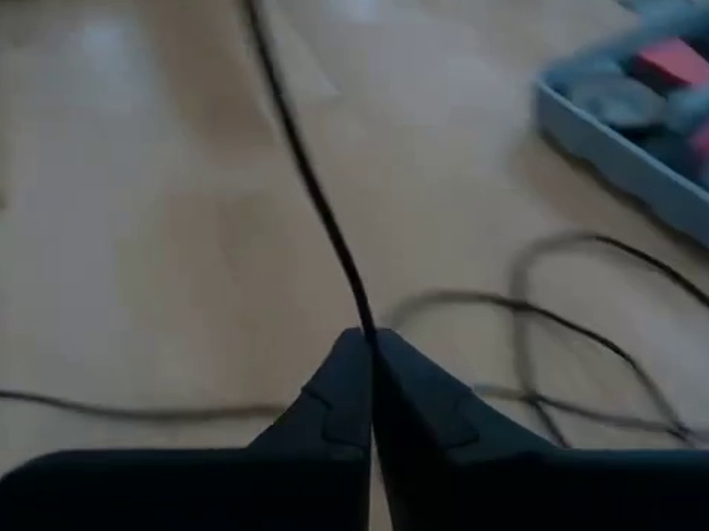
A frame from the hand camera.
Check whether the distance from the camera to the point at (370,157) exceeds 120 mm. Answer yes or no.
Yes.

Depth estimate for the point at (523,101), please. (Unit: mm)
That's 256 mm.

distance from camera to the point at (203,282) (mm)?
I'd estimate 187 mm.

